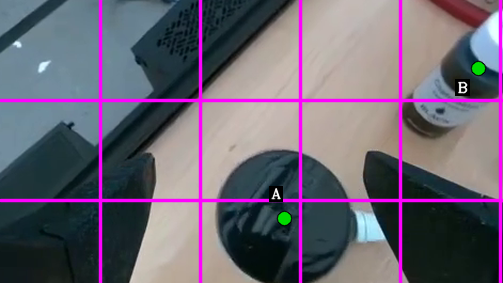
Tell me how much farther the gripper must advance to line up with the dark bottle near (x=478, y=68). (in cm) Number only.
6.8

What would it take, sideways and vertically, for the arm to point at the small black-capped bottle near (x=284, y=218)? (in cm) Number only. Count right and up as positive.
[0.9, -1.8]

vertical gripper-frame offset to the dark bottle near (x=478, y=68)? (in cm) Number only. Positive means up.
1.4

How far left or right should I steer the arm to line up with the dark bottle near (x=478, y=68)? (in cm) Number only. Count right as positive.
11.4

